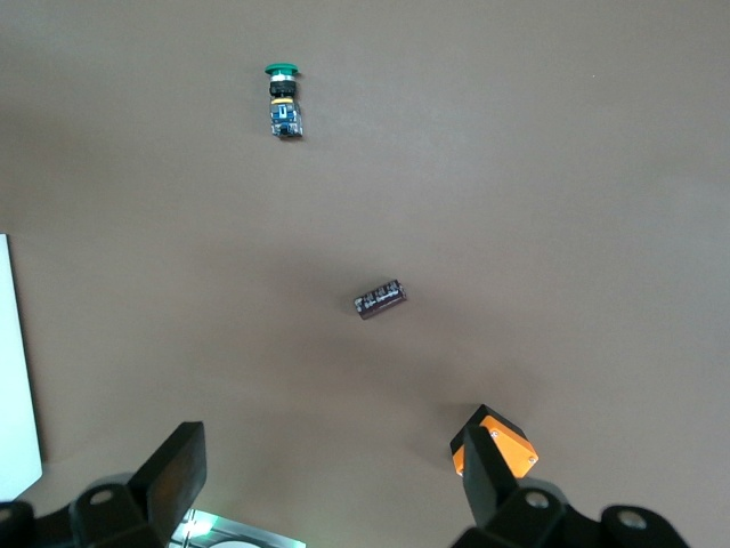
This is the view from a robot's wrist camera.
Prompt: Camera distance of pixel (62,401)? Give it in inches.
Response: 24.6 inches

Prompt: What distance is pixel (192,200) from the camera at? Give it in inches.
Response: 22.2 inches

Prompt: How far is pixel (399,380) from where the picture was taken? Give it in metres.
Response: 0.598 metres

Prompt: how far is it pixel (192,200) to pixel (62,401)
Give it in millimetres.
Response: 353 millimetres

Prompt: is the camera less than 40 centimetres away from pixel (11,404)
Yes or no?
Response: no

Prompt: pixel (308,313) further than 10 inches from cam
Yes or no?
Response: yes

